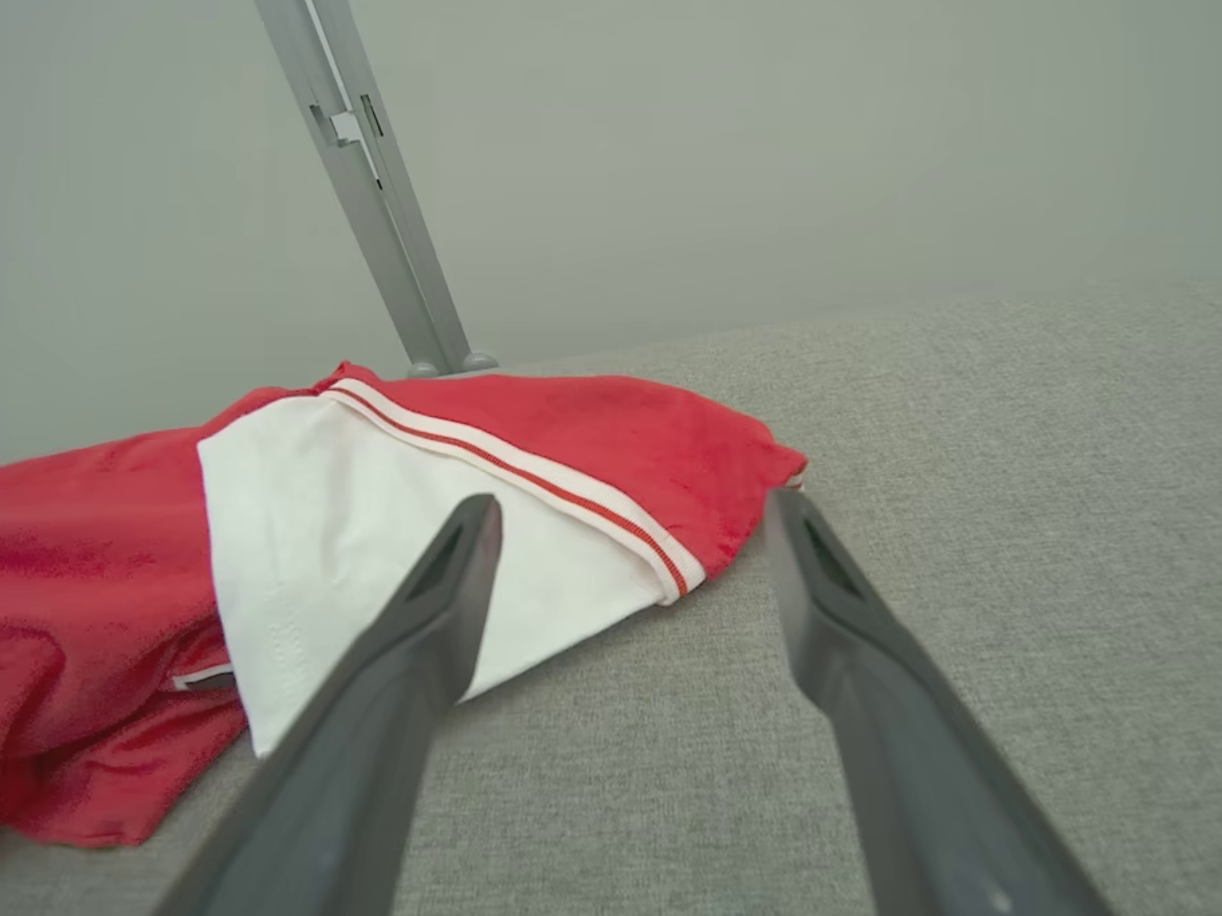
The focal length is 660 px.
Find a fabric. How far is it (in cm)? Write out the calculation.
Location: (628, 472)
Edge pixels: (216, 583), (767, 432)
Apparent size = √((767 - 216)² + (583 - 432)²) = 571 px
Actual size ≈ 18.5 cm
Depth = focal length × actual size / apparent size = 660 × 18.5 / 571 = 21.4 cm
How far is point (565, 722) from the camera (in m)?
0.195
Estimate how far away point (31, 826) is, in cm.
19.1
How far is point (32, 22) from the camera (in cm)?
55.3
